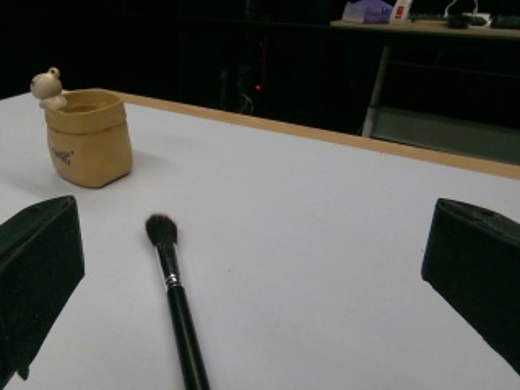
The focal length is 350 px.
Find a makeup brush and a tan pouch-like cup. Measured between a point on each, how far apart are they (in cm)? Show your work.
Makeup brush: pixel (161, 231), depth ≈ 25.9 cm
Tan pouch-like cup: pixel (90, 150), depth ≈ 32.2 cm
Difference in the image plane ≈ 10.2 cm
Depth difference = 32.2 - 25.9 = 6.3 cm
Distance = √(difference in the image plane² + depth difference²) = √(10.2² + 6.3²) = 12.0 cm
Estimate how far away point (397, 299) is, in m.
0.220
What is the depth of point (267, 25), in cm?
113.2
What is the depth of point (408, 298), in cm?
22.1
